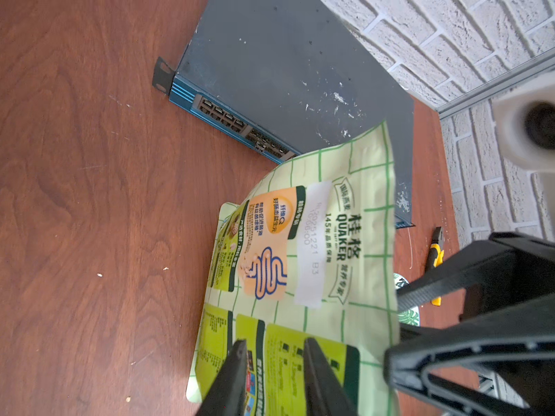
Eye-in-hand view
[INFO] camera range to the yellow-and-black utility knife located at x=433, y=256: 20.6 inches.
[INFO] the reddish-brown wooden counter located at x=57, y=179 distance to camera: 8.4 inches.
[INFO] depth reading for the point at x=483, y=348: 3.5 inches.
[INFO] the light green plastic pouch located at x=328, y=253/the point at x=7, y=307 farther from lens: The point at x=7, y=307.
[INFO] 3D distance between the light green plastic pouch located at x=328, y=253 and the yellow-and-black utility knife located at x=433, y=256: 20.2 inches.
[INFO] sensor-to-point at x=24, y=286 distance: 7.5 inches.
